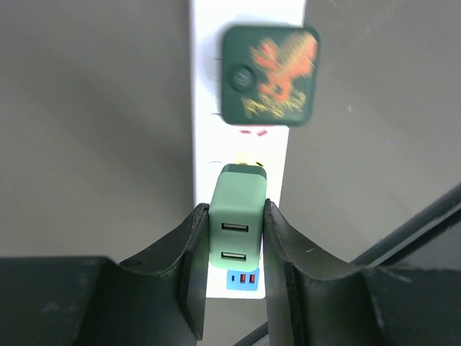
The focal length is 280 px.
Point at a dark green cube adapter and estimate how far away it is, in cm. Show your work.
Position in the image: (269, 61)
Opposite edges: (268, 124), (271, 26)
Apparent span = √((271 - 268)² + (124 - 26)²) = 98 px
Physical span ≈ 5.4 cm
Depth = focal length × physical span / apparent span = 280 × 5.4 / 98 = 15.4 cm
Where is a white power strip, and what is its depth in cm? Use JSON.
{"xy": [221, 143], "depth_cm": 24.0}
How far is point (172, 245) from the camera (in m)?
0.089
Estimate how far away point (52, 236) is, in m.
0.318
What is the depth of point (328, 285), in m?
0.040
